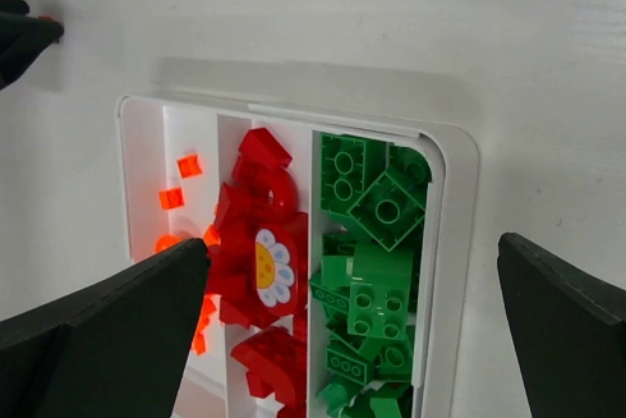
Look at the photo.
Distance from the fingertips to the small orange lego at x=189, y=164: 0.28m.
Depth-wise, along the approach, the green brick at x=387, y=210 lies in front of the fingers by 0.08m.
